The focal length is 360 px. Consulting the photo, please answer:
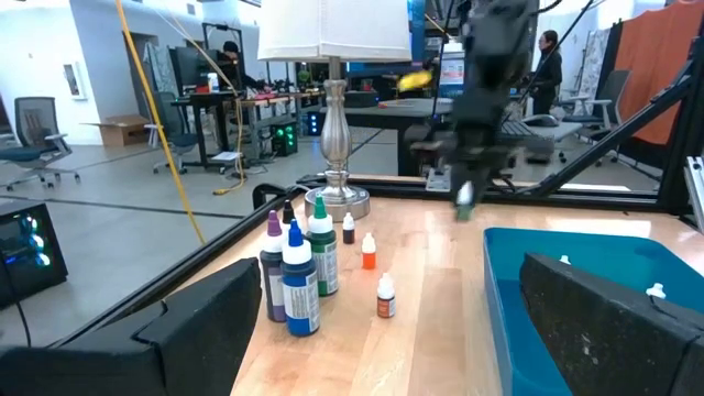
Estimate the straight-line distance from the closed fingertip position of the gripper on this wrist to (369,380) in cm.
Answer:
23.3

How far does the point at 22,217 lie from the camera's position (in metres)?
1.838

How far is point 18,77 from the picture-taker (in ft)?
15.728

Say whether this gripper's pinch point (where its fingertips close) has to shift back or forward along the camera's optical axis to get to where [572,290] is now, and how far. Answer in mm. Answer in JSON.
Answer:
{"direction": "back", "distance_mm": 27}

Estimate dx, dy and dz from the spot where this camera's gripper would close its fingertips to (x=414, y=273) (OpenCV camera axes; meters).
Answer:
(0.067, 0.074, 0.352)

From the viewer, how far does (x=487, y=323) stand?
1.198ft

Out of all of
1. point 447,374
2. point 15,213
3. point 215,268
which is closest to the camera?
point 447,374

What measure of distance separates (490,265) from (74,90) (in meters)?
6.227

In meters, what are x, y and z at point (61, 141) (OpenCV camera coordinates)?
(-3.068, -0.629, 3.677)

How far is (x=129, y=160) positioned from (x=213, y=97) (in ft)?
6.492

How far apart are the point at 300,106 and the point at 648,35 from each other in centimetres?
399.6

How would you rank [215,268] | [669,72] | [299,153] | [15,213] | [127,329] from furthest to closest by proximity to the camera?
[299,153] > [669,72] > [15,213] > [215,268] > [127,329]

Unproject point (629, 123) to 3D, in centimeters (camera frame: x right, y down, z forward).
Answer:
(48.3, -13.7, 62.0)

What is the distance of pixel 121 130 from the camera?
16.530 feet

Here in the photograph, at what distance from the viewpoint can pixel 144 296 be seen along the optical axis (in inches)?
16.16

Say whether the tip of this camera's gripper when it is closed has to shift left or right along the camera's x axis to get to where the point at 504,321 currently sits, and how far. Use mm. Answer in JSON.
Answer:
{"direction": "right", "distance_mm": 103}

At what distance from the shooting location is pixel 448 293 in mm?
420

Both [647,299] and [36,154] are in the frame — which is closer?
[647,299]

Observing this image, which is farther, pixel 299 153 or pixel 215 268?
pixel 299 153

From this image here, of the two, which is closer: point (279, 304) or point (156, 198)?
point (279, 304)

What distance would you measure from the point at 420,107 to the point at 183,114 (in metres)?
3.232

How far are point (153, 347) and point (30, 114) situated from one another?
4.956 metres

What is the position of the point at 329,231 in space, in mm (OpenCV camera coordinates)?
(-28, 34, 400)

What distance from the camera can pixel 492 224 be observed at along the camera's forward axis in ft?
1.978

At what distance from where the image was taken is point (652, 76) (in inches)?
130.70

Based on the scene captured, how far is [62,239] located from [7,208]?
71.4 cm

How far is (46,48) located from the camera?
15.335ft
